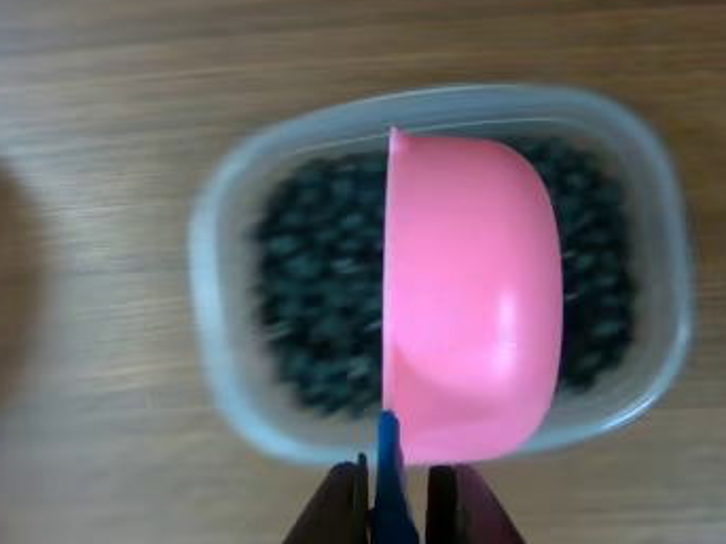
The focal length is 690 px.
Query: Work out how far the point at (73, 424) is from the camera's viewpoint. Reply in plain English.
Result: Judging by eye, the point at (73, 424) is 31.6 centimetres from the camera.
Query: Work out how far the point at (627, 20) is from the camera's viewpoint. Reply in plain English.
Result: Judging by eye, the point at (627, 20) is 28.3 centimetres from the camera.
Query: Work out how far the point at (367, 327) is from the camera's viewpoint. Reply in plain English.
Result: Judging by eye, the point at (367, 327) is 24.9 centimetres from the camera.
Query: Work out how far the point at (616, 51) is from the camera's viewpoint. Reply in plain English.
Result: Judging by eye, the point at (616, 51) is 28.4 centimetres from the camera.
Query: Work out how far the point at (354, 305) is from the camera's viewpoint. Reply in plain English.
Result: Judging by eye, the point at (354, 305) is 24.9 centimetres from the camera.
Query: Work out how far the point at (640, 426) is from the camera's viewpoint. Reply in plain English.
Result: Judging by eye, the point at (640, 426) is 29.0 centimetres from the camera.
